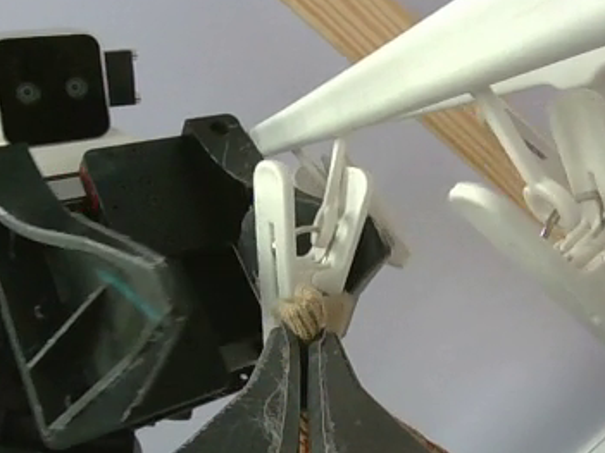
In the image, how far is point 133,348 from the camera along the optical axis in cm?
16.9

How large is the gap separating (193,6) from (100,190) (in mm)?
334

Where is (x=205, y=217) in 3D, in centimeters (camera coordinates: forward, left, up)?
(25.0, 3.6, 0.3)

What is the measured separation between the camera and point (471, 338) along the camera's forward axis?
26.47 inches

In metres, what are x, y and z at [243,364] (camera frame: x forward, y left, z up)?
(0.228, 0.020, -0.047)

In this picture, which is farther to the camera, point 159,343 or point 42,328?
point 42,328

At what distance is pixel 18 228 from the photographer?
7.64 inches

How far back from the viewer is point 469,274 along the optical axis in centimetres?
64.8

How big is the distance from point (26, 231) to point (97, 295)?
32 millimetres

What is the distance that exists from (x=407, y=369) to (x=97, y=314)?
20.96 inches

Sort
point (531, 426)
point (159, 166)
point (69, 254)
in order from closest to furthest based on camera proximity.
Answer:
point (69, 254) → point (159, 166) → point (531, 426)

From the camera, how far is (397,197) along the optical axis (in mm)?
615

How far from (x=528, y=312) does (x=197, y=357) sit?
52.7 cm

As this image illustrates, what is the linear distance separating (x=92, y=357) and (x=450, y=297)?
50.4 centimetres

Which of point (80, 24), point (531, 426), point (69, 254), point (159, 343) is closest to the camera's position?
point (159, 343)

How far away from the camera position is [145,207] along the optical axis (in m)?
0.244

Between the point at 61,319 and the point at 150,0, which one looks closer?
the point at 61,319

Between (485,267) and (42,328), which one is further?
(485,267)

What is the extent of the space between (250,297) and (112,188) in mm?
64

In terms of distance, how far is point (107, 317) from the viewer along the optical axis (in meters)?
0.180

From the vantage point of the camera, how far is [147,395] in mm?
200

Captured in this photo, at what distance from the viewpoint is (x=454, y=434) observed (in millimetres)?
710

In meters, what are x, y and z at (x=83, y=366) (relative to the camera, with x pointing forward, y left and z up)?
(0.198, 0.065, -0.041)
